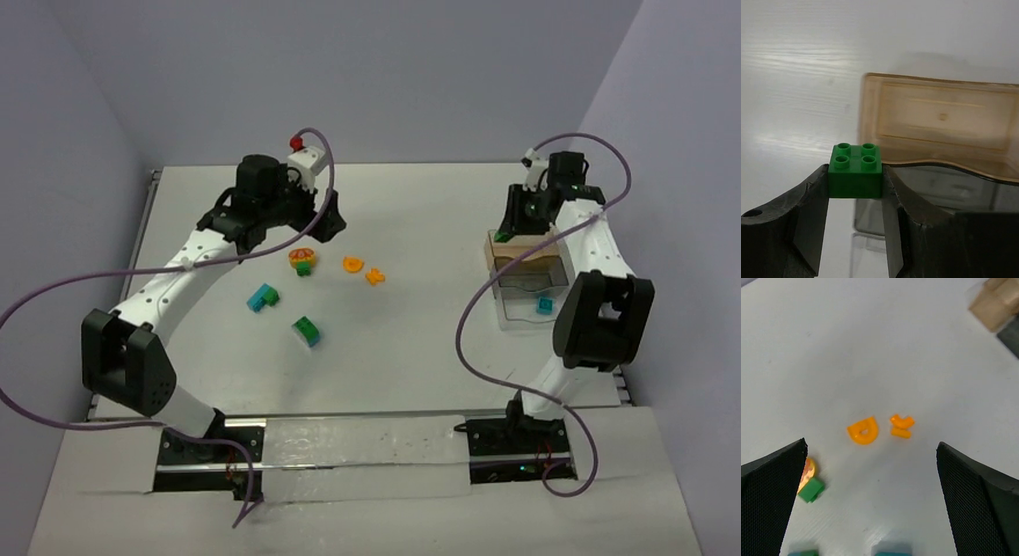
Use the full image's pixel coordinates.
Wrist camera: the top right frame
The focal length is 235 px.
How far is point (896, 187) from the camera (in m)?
0.103
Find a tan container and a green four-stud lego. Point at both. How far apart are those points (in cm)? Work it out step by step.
Tan container: pixel (948, 128), depth: about 26.1 cm
Green four-stud lego: pixel (855, 171), depth: about 13.3 cm
Gap across the image: about 10.4 cm
Depth gap = 26.1 - 13.3 = 12.8 cm
Straight-line distance = sqrt(gap across the image^2 + depth gap^2) = sqrt(10.4^2 + 12.8^2) = 16.5 cm
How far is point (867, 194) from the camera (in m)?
0.138
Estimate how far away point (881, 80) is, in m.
0.263
